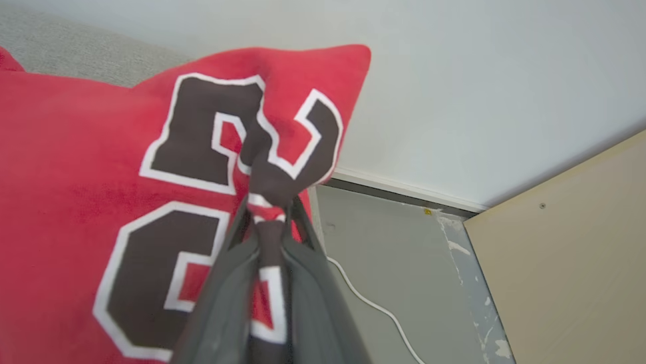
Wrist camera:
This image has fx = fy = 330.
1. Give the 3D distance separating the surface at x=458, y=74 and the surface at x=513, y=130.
roughly 18 cm
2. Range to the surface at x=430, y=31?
45 cm from the camera.
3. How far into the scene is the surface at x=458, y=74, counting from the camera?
About 51 cm from the camera.
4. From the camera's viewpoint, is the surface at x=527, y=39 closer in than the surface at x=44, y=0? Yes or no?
No
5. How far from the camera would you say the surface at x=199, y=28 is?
About 40 cm.
